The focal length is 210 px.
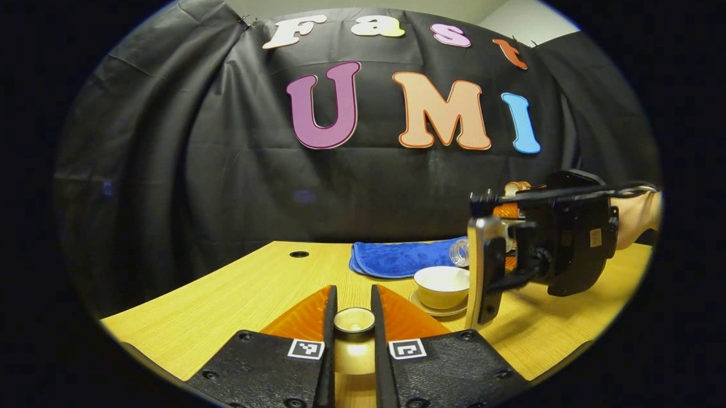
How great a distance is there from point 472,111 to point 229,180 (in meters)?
0.90

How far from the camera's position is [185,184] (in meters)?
0.48

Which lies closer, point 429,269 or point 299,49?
point 429,269

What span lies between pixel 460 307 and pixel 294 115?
724 mm

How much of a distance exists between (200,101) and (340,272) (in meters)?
0.79

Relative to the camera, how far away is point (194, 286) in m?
0.26

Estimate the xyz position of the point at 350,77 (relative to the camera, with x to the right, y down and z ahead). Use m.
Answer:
(-0.035, -0.436, 0.514)

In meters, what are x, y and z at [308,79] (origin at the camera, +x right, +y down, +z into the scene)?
(-0.190, -0.504, 0.588)

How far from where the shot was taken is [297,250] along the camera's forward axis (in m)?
0.57

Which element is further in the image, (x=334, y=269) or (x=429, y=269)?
(x=334, y=269)

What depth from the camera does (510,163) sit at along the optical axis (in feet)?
2.01

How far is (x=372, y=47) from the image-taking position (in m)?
0.58

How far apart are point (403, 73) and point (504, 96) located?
443mm

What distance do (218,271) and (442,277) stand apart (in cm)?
44.2

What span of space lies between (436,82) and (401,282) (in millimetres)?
734

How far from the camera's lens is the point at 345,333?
0.300 ft

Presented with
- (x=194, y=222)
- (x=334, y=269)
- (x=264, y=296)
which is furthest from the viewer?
(x=194, y=222)

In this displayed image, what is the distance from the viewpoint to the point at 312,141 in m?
0.61

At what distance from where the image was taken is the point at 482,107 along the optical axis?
600 mm

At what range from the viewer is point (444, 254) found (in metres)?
0.41

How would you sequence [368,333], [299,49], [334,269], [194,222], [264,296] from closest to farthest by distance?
1. [368,333]
2. [264,296]
3. [334,269]
4. [194,222]
5. [299,49]

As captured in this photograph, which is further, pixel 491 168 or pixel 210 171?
pixel 491 168

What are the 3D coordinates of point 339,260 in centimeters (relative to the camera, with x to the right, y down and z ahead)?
(-5.7, 16.0, 49.4)
